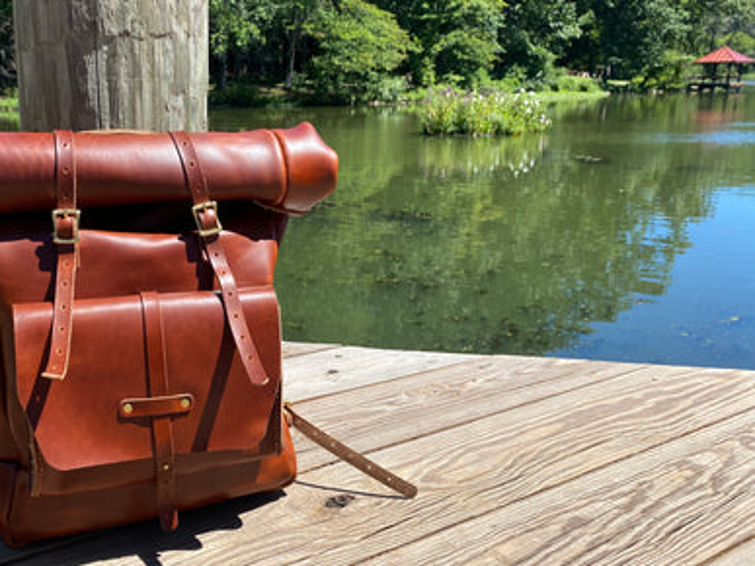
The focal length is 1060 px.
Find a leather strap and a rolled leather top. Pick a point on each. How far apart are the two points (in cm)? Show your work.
Leather strap: at (219, 256), depth ≈ 109.8 cm
Rolled leather top: at (118, 170), depth ≈ 107.5 cm
Difference across the image ≈ 13.4 cm
Depth difference = 109.8 - 107.5 = 2.3 cm
Distance = √(difference across the image² + depth difference²) = √(13.4² + 2.3²) = 13.6 cm
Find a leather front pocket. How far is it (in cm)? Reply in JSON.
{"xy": [133, 395], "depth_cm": 104.3}
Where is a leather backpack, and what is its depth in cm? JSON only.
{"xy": [114, 323], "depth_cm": 103.7}
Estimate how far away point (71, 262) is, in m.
1.05
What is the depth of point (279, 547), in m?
1.13
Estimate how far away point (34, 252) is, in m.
1.05
